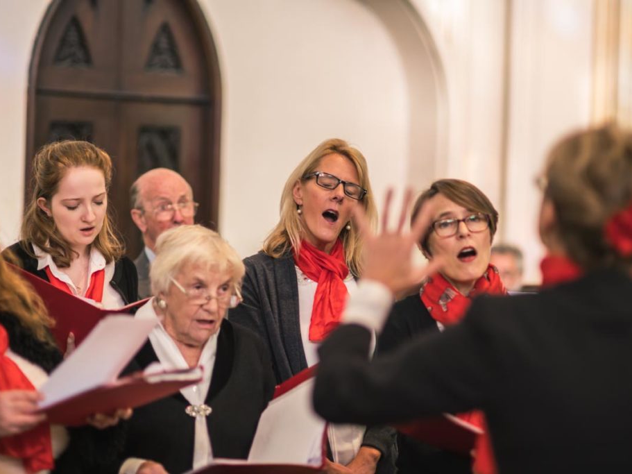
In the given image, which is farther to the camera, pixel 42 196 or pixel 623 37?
pixel 623 37

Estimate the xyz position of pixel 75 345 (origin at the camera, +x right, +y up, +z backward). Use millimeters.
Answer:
(-704, -317, -5825)

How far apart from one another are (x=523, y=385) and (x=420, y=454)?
8.24ft

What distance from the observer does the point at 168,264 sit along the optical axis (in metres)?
5.66

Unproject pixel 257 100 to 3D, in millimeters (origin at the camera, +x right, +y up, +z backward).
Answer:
(-384, 890, -12964)

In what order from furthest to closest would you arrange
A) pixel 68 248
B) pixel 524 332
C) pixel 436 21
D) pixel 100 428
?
pixel 436 21 → pixel 68 248 → pixel 100 428 → pixel 524 332

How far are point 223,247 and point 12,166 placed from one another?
5734mm

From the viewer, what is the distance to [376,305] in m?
3.81

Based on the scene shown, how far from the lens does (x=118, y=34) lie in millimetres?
12329

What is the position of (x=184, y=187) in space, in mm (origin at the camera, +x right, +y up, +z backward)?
(-601, 229, -9121)

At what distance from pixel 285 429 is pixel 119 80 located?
733cm

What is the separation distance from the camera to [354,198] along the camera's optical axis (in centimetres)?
717

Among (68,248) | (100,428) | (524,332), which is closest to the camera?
(524,332)

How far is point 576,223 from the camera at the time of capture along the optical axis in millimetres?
3419

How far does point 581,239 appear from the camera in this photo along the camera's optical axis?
11.3 feet

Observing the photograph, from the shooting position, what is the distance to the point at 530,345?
330cm

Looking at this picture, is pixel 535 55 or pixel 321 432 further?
pixel 535 55

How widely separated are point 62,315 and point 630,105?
9825 mm

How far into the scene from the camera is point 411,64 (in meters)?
14.2

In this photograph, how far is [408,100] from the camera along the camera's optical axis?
14308 mm

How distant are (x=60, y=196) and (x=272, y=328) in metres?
0.98

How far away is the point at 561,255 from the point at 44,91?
28.7 feet

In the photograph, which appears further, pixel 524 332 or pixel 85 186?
pixel 85 186
